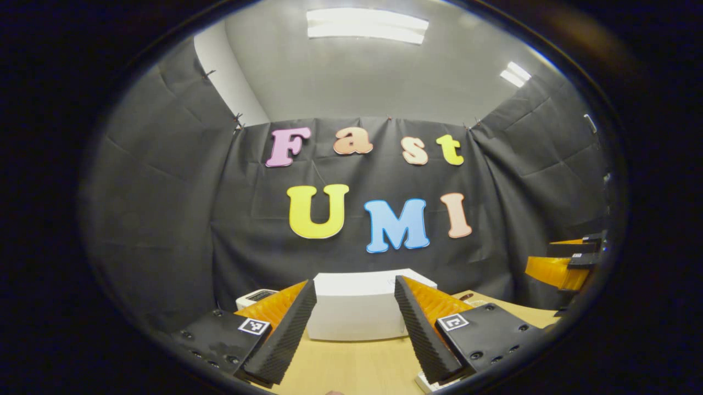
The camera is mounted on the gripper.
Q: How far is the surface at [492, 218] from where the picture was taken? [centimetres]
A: 84.6 cm.
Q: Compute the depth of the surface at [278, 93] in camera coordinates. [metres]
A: 2.019 m.
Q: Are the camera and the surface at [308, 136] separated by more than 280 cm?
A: No.
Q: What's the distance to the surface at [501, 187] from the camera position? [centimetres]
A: 80.9 cm.
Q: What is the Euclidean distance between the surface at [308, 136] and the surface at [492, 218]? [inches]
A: 55.2 in.
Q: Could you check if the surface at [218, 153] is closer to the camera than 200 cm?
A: Yes.
